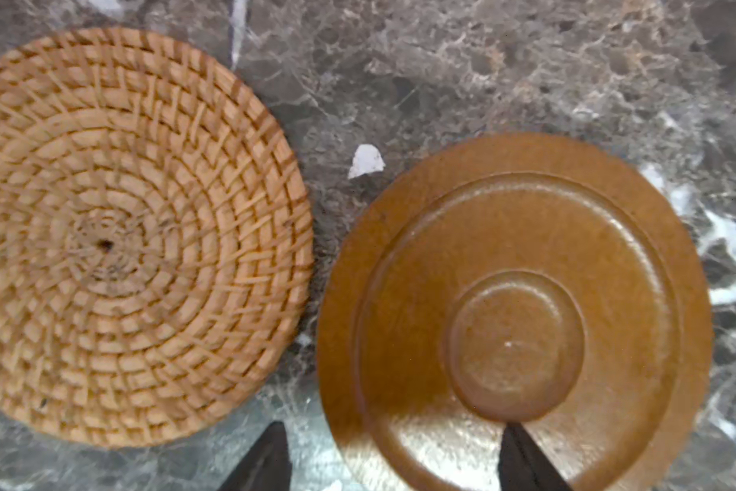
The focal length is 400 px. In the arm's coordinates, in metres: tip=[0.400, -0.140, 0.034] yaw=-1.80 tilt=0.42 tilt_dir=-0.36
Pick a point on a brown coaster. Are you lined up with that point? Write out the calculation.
Brown coaster: pixel (515, 301)
Where the gripper would land: (385, 412)
Offset right in the image ≈ 0.037 m
Offset up in the image ≈ 0.028 m
Image right, in the arm's axes = (cos(yaw), sin(yaw)) = (cos(-1.80), sin(-1.80)) = (-0.227, -0.974)
Image up, in the arm's axes = (-sin(yaw), cos(yaw)) = (0.974, -0.227)
Move = offset right · image right + offset up · image up = 0.037 · (-0.227, -0.974) + 0.028 · (0.974, -0.227) = (0.019, -0.042) m
New position = tip + move = (0.400, -0.140) + (0.019, -0.042) = (0.419, -0.182) m
Distance to move = √(0.019² + (-0.042)²) = 0.046 m
Lined up (within 0.02 m)? 0.046 ≥ 0.02, so no
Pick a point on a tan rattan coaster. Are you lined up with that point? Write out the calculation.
Tan rattan coaster: pixel (105, 199)
Where the gripper would land: (385, 412)
Offset right in the image ≈ -0.073 m
Offset up in the image ≈ 0.055 m
Image right, in the arm's axes = (cos(yaw), sin(yaw)) = (cos(-1.80), sin(-1.80)) = (-0.227, -0.974)
Image up, in the arm's axes = (-sin(yaw), cos(yaw)) = (0.974, -0.227)
Move = offset right · image right + offset up · image up = -0.073 · (-0.227, -0.974) + 0.055 · (0.974, -0.227) = (0.070, 0.059) m
New position = tip + move = (0.400, -0.140) + (0.070, 0.059) = (0.470, -0.081) m
Distance to move = √(0.070² + 0.059²) = 0.092 m
Lined up (within 0.02 m)? 0.092 ≥ 0.02, so no
